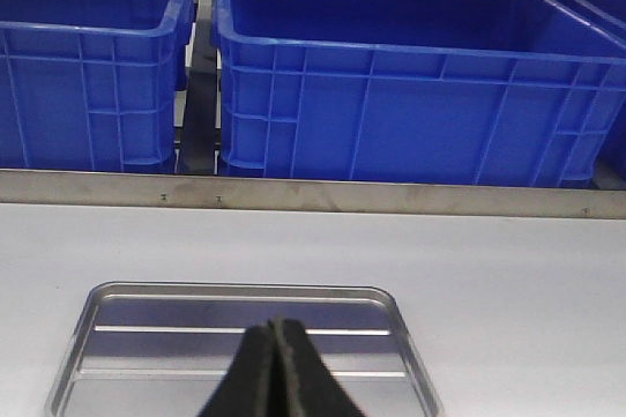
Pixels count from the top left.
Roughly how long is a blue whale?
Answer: About 25 to 30 metres
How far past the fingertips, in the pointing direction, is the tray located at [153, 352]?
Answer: 23.2 cm
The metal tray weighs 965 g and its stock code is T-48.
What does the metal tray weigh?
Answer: The metal tray weighs 965 g.
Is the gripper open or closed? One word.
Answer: Closed
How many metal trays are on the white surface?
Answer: There is one metal tray on the white surface.
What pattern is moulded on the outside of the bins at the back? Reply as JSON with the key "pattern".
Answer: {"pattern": "raised grid of ribs"}
